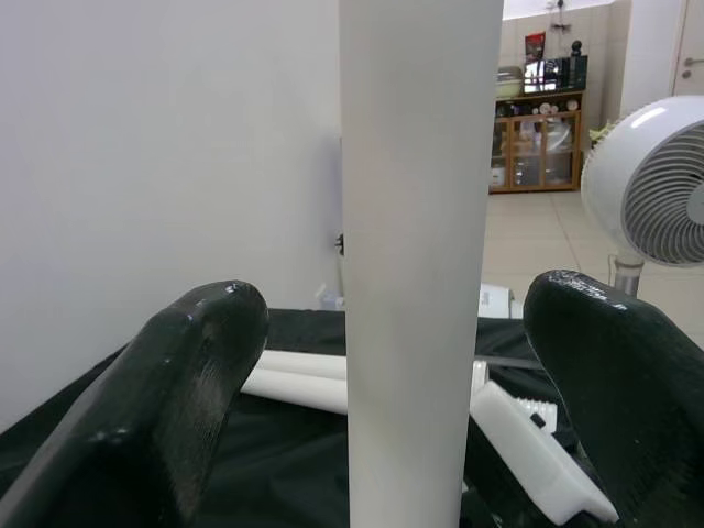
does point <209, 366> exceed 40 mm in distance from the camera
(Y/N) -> Y.
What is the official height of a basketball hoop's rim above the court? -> Ten feet, or about 3.05 metres.
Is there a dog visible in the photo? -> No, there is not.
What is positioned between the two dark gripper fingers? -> An upright white post.
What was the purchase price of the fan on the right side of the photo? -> The purchase price cannot be determined from the photo.
